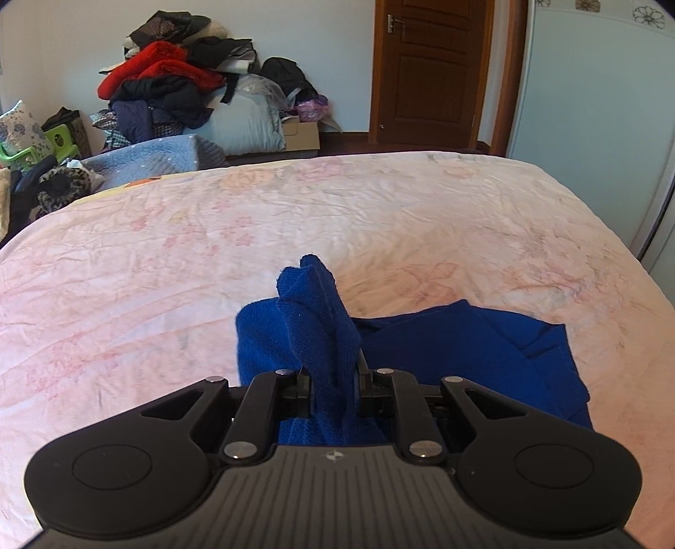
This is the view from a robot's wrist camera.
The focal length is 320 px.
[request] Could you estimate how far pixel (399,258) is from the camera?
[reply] I'd say 35.0 centimetres.
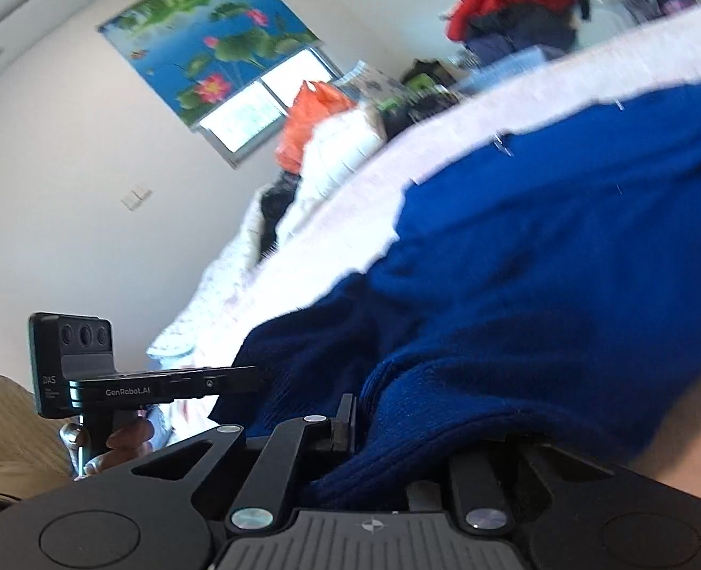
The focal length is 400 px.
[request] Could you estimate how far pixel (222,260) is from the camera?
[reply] I'd say 150.2 centimetres.
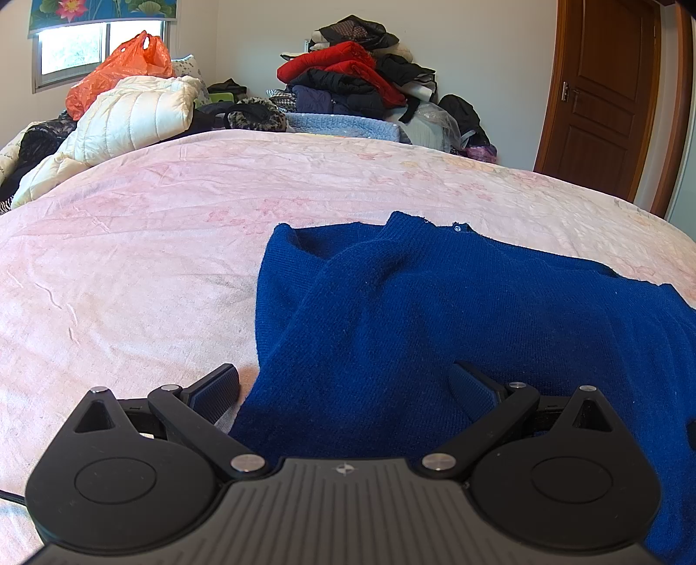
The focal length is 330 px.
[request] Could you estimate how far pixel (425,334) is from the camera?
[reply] I'd say 15.0 centimetres.
